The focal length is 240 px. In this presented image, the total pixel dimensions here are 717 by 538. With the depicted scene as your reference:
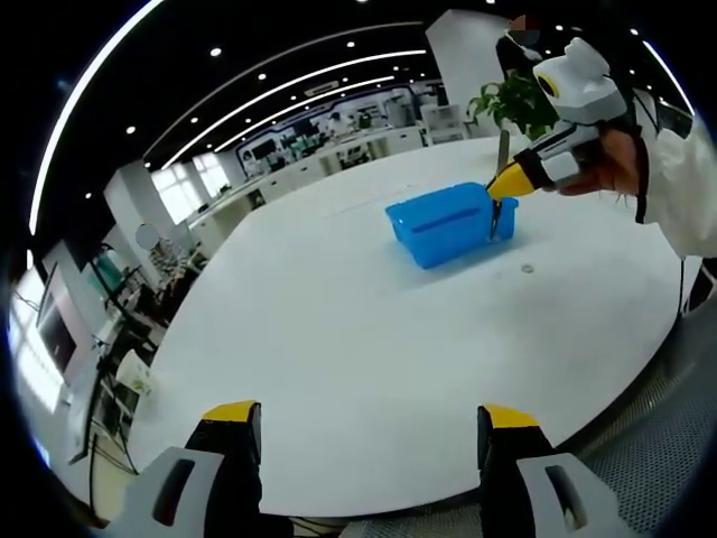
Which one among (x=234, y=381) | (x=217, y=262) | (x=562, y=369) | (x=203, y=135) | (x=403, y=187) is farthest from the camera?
(x=203, y=135)

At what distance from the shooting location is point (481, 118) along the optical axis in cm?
207.0

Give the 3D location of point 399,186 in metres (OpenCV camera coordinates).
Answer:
(0.069, -0.278, 0.580)

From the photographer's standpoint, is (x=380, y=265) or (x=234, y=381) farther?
(x=380, y=265)

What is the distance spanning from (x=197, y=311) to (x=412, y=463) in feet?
1.72

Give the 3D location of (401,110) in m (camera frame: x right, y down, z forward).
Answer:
(0.392, -2.505, 2.552)

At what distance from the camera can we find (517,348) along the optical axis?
180mm

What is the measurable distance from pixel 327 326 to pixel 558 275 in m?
0.29

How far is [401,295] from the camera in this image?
10.89 inches

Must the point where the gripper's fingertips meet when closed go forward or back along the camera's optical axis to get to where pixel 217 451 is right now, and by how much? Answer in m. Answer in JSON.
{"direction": "back", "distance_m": 0.059}

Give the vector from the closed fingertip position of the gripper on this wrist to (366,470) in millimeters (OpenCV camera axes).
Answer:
(-8, 78, 28)

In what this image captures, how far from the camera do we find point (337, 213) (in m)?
0.55

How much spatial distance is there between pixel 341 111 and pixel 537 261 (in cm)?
582.2

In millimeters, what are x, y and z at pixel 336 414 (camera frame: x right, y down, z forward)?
(-32, 108, 189)

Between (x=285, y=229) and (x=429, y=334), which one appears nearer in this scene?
(x=429, y=334)

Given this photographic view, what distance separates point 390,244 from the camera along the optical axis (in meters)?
0.37

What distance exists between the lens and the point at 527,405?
0.462ft

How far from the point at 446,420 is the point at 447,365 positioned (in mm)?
51

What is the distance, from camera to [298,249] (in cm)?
46.8

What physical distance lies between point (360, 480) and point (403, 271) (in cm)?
24.5

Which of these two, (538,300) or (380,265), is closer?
(538,300)

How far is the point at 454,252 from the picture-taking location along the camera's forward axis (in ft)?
0.95

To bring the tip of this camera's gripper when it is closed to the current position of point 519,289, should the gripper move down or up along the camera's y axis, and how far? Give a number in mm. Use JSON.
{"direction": "up", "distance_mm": 61}

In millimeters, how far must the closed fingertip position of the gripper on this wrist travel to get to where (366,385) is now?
92

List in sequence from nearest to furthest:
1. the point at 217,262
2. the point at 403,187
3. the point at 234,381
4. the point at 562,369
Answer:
1. the point at 562,369
2. the point at 234,381
3. the point at 403,187
4. the point at 217,262

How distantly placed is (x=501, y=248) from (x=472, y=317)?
129 mm

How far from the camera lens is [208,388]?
0.25 m
